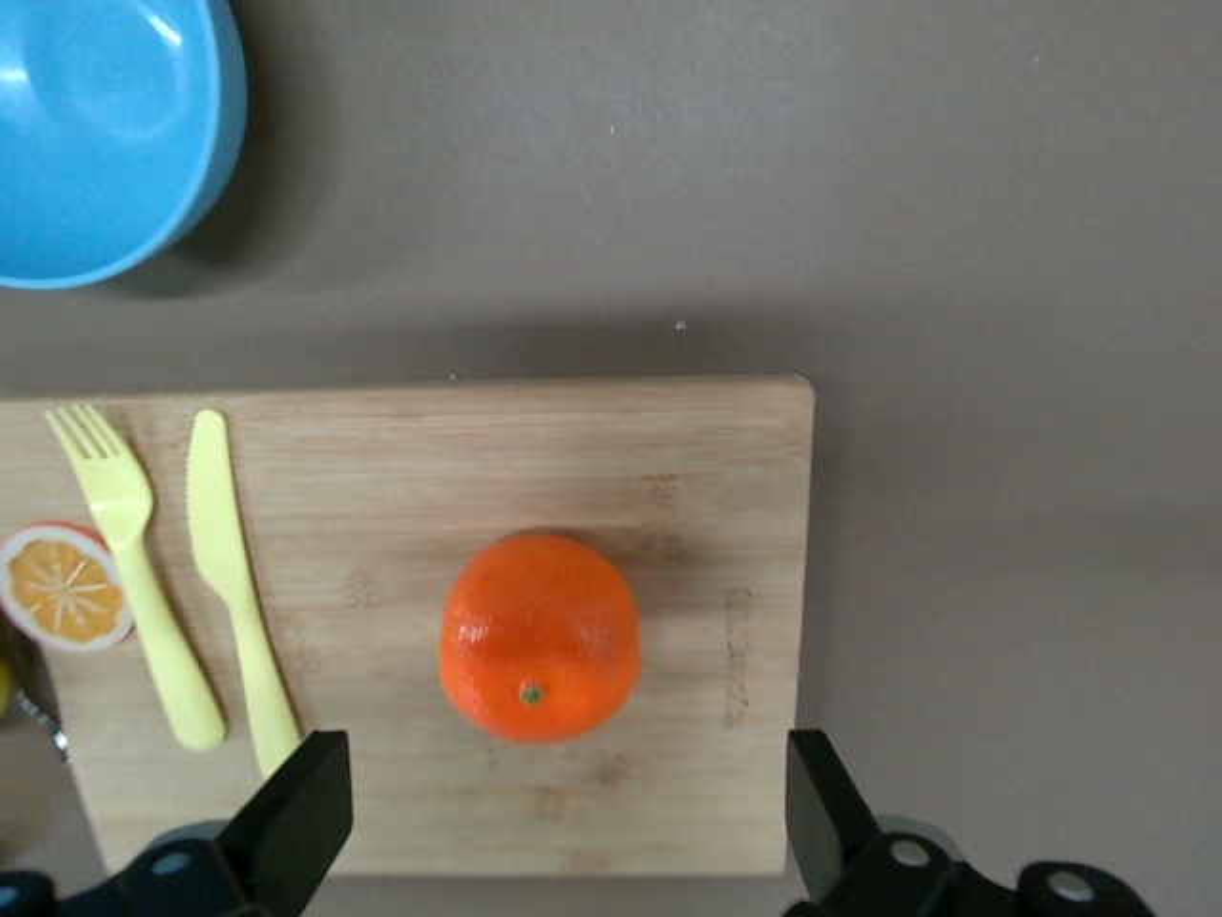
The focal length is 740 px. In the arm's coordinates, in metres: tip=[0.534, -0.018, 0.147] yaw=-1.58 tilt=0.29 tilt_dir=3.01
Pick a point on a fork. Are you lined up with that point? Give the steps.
Fork: pixel (111, 478)
Where the gripper would land: (601, 501)
Error right in the image ≈ -0.190 m
Error up in the image ≈ 0.014 m
Image right, in the arm's axes = (cos(yaw), sin(yaw)) = (cos(-1.58), sin(-1.58)) = (-0.009, -1.000)
Image up, in the arm's axes = (-sin(yaw), cos(yaw)) = (1.000, -0.009)
Move = error right · image right + error up · image up = -0.190 · (-0.009, -1.000) + 0.014 · (1.000, -0.009) = (0.016, 0.190) m
Goal = tip + move = (0.534, -0.018) + (0.016, 0.190) = (0.550, 0.172) m
Distance to move = √(0.016² + 0.190²) = 0.191 m
Lined up (within 0.02 m)? 0.191 ≥ 0.02, so no
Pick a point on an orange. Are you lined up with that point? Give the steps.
Orange: pixel (541, 625)
Where the gripper would land: (601, 501)
Error right in the image ≈ -0.019 m
Error up in the image ≈ -0.021 m
Image right, in the arm's axes = (cos(yaw), sin(yaw)) = (cos(-1.58), sin(-1.58)) = (-0.009, -1.000)
Image up, in the arm's axes = (-sin(yaw), cos(yaw)) = (1.000, -0.009)
Move = error right · image right + error up · image up = -0.019 · (-0.009, -1.000) + (-0.021) · (1.000, -0.009) = (-0.021, 0.019) m
Goal = tip + move = (0.534, -0.018) + (-0.021, 0.019) = (0.513, 0.001) m
Distance to move = √((-0.021)² + 0.019²) = 0.028 m
Lined up (within 0.02 m)? 0.028 ≥ 0.02, so no
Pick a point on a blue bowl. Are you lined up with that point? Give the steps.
Blue bowl: pixel (121, 90)
Where the gripper would land: (601, 501)
Error right in the image ≈ -0.161 m
Error up in the image ≈ 0.150 m
Image right, in the arm's axes = (cos(yaw), sin(yaw)) = (cos(-1.58), sin(-1.58)) = (-0.009, -1.000)
Image up, in the arm's axes = (-sin(yaw), cos(yaw)) = (1.000, -0.009)
Move = error right · image right + error up · image up = -0.161 · (-0.009, -1.000) + 0.150 · (1.000, -0.009) = (0.151, 0.160) m
Goal = tip + move = (0.534, -0.018) + (0.151, 0.160) = (0.685, 0.142) m
Distance to move = √(0.151² + 0.160²) = 0.220 m
Lined up (within 0.02 m)? 0.220 ≥ 0.02, so no
